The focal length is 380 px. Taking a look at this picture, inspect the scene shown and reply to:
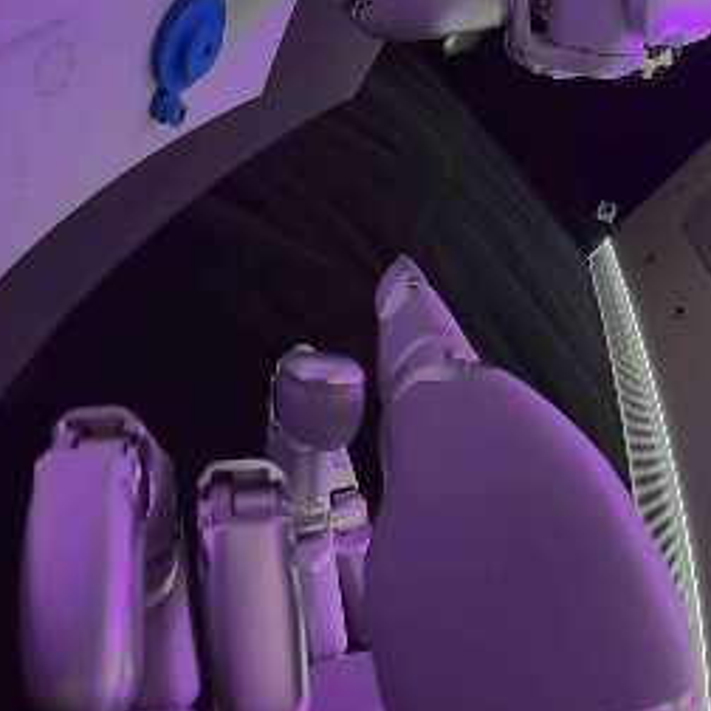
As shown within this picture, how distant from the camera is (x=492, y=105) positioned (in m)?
2.324

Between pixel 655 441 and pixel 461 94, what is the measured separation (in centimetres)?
210.2

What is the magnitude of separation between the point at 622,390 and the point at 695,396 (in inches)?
17.51

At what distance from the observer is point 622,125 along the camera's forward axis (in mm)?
2103

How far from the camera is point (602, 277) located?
230.8 centimetres

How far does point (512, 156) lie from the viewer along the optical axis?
2.405 meters

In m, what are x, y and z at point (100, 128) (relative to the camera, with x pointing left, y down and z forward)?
(0.162, -0.118, 0.202)

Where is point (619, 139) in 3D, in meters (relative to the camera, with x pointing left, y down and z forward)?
(-1.793, -1.301, 2.150)

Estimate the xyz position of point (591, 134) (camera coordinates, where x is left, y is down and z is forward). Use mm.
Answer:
(-1585, -1309, 2208)

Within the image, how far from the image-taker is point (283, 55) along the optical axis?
385 mm

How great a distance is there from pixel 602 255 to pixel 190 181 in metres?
2.815

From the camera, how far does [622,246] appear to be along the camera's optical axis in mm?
2280

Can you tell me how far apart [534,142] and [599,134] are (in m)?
0.481

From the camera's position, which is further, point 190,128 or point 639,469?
point 639,469

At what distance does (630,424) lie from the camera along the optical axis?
1.581 meters

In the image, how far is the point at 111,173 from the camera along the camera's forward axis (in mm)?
240

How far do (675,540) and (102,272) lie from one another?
1810mm

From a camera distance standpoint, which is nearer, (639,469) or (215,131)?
(215,131)

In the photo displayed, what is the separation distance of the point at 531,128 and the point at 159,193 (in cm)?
266.6

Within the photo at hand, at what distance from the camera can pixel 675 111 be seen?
1.884 m
